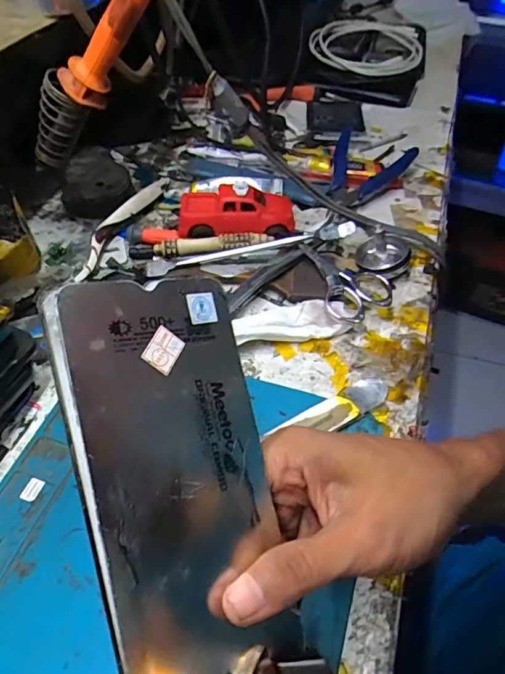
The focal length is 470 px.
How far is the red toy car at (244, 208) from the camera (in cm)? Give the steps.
Edge pixels: (179, 212), (292, 206)
Real size ≈ 9.3 cm
Size in pixels = √((292 - 179)² + (212 - 206)²) = 113 px
Distance = focal length × real size / size in pixels = 470 × 9.3 / 113 = 38.7 cm
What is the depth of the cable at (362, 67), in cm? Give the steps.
Edge pixels: (308, 39), (422, 55)
Real size ≈ 15.3 cm
Size in pixels = √((422 - 308)² + (55 - 39)²) = 115 px
Distance = focal length × real size / size in pixels = 470 × 15.3 / 115 = 62.5 cm
